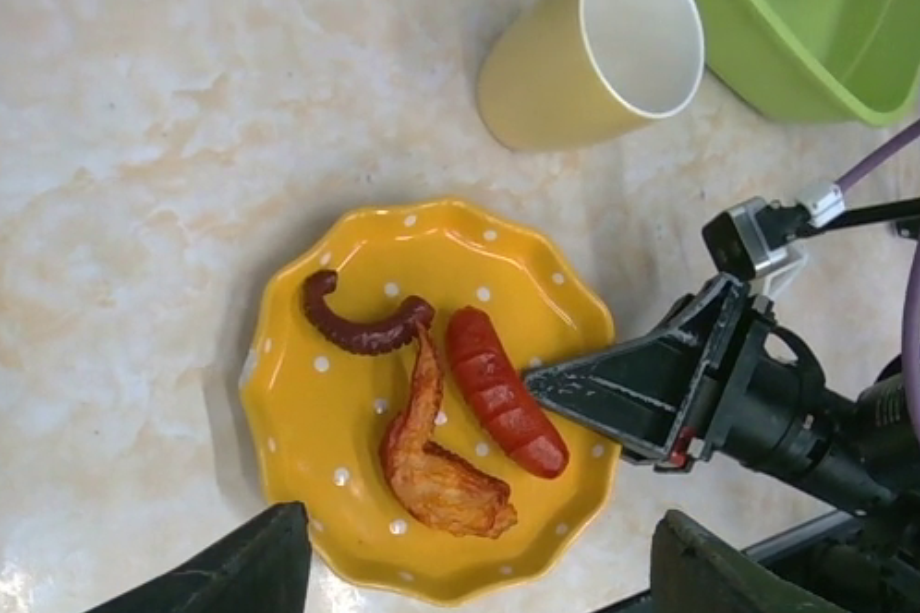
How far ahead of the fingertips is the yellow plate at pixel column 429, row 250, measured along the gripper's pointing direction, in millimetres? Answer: Looks like 244 millimetres.
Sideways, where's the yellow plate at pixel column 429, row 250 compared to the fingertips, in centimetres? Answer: Maybe 2.2 centimetres left.
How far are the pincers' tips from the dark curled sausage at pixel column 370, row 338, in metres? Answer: 0.233 metres from the fingertips.
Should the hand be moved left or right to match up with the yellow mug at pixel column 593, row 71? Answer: Should be right.
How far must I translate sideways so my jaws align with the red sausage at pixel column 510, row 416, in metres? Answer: 0.018 metres right.
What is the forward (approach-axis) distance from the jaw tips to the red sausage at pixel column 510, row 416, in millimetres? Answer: 169 millimetres more.
